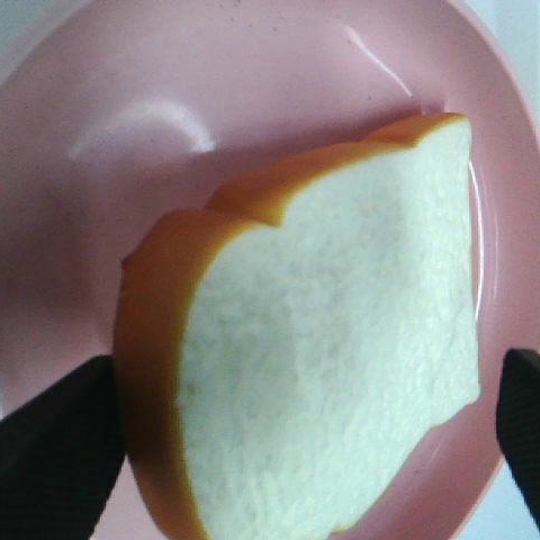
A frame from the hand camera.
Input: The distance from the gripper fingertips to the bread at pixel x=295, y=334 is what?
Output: 1.6 centimeters.
